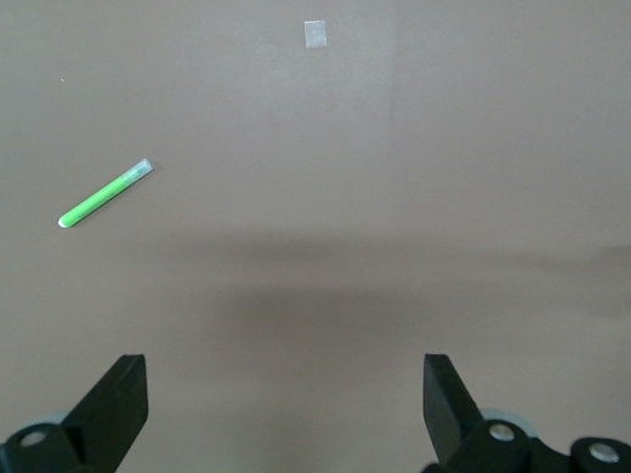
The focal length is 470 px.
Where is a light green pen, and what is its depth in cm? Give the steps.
Position in the image: (143, 169)
Edge pixels: (59, 226), (149, 164)
Apparent size = √((149 - 59)² + (226 - 164)²) = 109 px
Physical size ≈ 13.4 cm
Distance from the camera = focal length · physical size / apparent size = 470 · 13.4 / 109 = 57.8 cm
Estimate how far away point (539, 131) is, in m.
0.552
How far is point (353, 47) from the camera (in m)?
0.540
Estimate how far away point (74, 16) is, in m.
0.537
